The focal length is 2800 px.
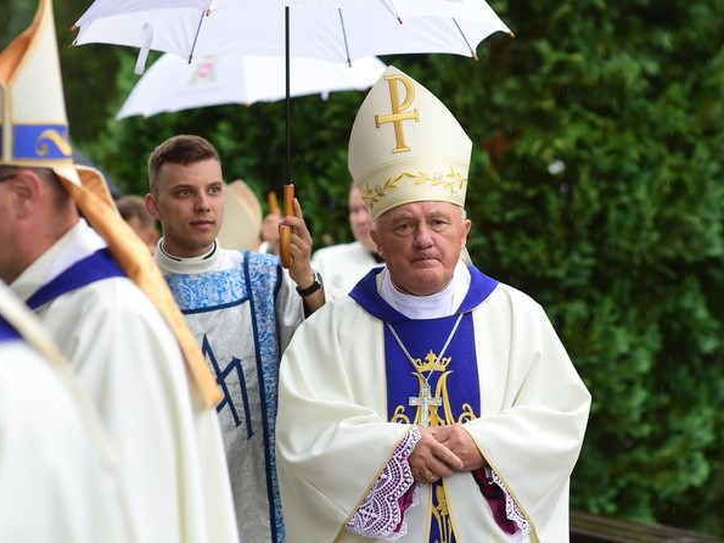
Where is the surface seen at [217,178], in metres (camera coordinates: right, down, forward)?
(-0.50, -0.32, 9.71)

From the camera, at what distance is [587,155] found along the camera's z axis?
15269 millimetres

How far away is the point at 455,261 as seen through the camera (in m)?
8.88

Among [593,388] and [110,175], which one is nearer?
[593,388]

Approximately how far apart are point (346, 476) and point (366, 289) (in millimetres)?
921

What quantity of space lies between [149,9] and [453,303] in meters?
1.36

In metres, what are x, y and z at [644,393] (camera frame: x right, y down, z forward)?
(1.52, 0.66, 15.10)

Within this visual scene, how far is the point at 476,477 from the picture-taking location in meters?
8.55

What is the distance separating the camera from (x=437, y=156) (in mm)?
9335

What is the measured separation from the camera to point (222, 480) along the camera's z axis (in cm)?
624

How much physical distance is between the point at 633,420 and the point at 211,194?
5923 millimetres

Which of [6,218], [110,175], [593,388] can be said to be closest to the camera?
[6,218]

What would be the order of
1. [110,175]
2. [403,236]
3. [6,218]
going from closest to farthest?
[6,218] → [403,236] → [110,175]

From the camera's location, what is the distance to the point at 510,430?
8467 millimetres

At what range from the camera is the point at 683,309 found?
15.7 metres

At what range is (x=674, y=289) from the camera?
1570 centimetres

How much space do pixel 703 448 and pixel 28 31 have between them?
1025cm

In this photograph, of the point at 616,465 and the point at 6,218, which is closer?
the point at 6,218

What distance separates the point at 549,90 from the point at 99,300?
9701 millimetres

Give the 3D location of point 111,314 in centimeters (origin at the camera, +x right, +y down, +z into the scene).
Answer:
(-52, 9, 579)

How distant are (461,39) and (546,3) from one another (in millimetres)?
4913

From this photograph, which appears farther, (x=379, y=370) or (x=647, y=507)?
(x=647, y=507)

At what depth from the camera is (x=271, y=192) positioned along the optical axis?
13.7 metres
